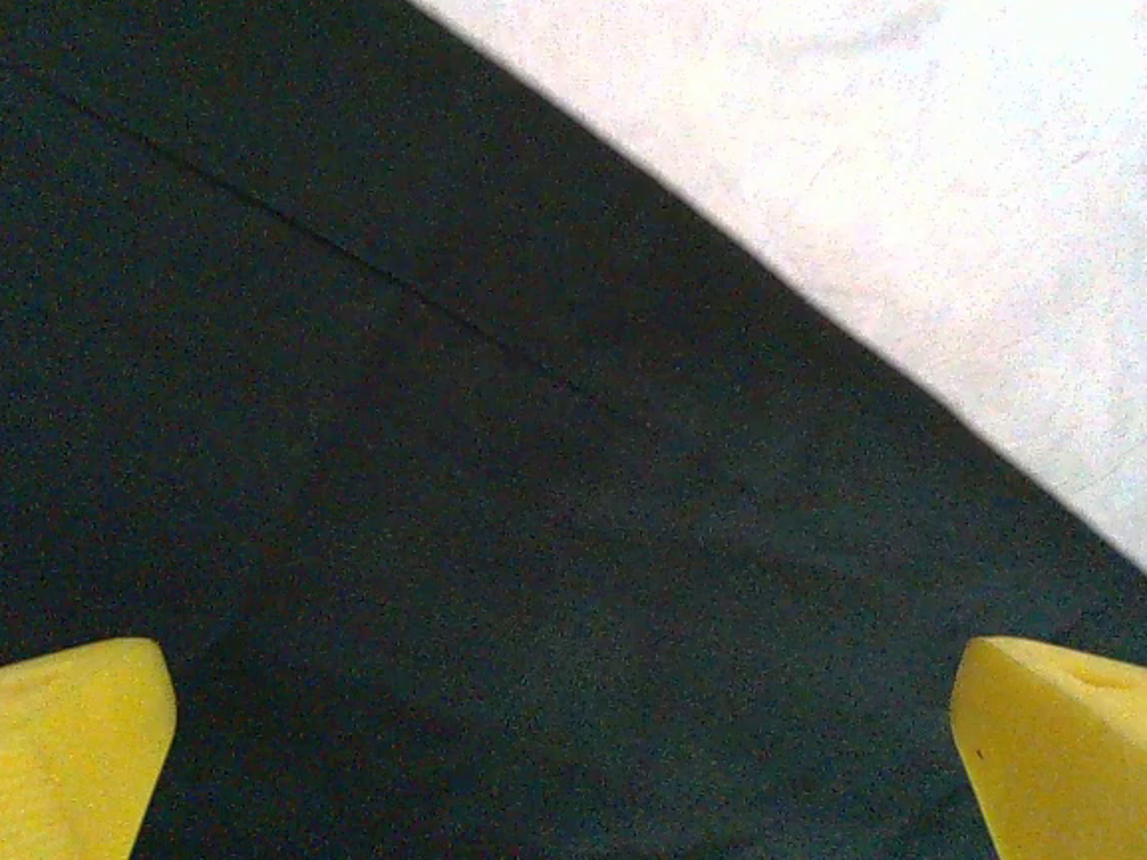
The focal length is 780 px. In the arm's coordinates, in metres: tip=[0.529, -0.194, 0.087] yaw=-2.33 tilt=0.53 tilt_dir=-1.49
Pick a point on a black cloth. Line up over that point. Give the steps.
Black cloth: pixel (523, 537)
Where the gripper would land: (444, 551)
Error right in the image ~ 0.016 m
Error up in the image ~ 0.001 m
Image right, in the arm's axes = (cos(yaw), sin(yaw)) = (cos(-2.33), sin(-2.33)) = (-0.688, -0.725)
Image up, in the arm's axes = (-sin(yaw), cos(yaw)) = (0.725, -0.688)
Move = error right * image right + error up * image up = 0.016 * (-0.688, -0.725) + 0.001 * (0.725, -0.688) = (-0.010, -0.012) m
New position = tip + move = (0.529, -0.194) + (-0.010, -0.012) = (0.519, -0.206) m
Length of the move = sqrt((-0.010)**2 + (-0.012)**2) = 0.016 m
Already lined up (within 0.02 m)? 0.016 < 0.02, so yes
